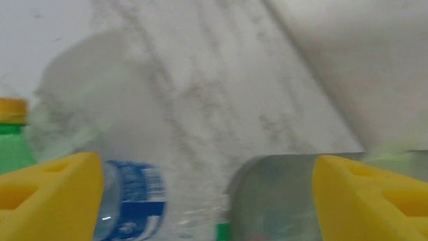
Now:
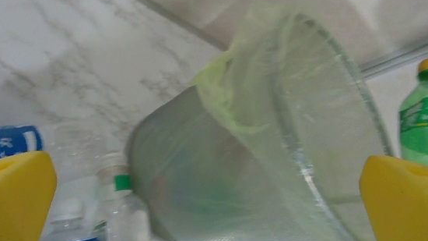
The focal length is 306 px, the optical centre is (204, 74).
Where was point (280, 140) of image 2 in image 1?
out of view
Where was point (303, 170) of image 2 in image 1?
out of view
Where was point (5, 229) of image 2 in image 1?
on the gripper
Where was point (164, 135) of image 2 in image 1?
[294, 203]
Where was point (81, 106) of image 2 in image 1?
[204, 126]
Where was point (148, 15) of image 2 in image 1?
[283, 47]
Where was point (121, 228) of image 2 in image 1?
out of view
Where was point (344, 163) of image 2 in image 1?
out of view
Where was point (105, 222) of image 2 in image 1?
out of view
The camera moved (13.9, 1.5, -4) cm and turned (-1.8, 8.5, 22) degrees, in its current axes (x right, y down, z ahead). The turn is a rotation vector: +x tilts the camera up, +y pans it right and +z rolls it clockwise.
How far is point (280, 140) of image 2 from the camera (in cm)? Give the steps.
Match in image 1: out of view, so can't triangulate
Depth by eye ≈ 23.2 cm
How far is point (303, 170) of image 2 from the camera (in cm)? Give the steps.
Match in image 1: out of view, so can't triangulate
Depth by eye ≈ 22.4 cm
